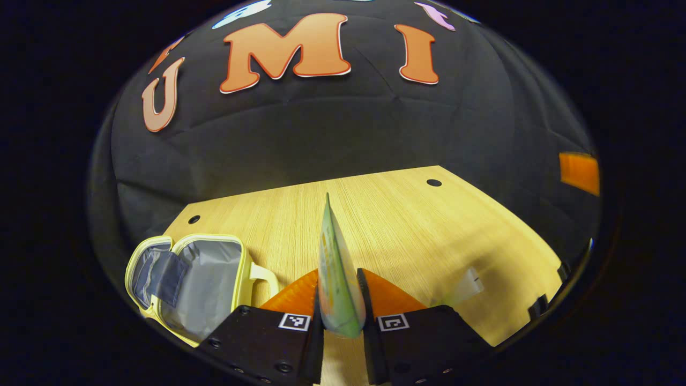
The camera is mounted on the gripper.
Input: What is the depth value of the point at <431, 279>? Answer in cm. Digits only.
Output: 24.6
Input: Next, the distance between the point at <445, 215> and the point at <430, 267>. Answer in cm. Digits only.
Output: 18.7
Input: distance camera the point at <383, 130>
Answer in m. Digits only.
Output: 0.506
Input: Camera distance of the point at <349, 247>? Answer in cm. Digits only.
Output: 34.1
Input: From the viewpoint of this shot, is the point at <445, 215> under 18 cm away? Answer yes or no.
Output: No.
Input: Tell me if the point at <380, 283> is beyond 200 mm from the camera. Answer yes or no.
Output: No.
